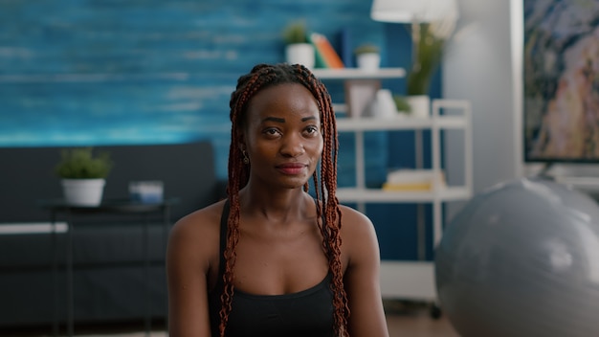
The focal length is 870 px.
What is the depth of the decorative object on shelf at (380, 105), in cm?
432.0
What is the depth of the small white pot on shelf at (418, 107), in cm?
437.5
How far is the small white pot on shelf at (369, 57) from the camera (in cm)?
468.8
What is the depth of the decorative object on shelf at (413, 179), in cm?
428.1
